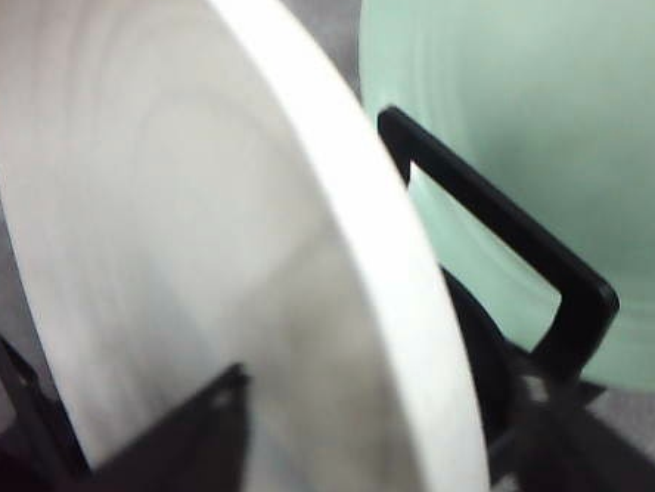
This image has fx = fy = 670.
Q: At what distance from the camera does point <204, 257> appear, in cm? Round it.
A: 18 centimeters
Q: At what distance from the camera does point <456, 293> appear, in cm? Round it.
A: 25 centimeters
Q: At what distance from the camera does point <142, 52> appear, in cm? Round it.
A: 16 centimeters
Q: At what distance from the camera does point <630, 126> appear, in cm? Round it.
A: 21 centimeters
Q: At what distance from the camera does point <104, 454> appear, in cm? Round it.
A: 21 centimeters
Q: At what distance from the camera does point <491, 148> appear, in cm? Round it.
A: 25 centimeters
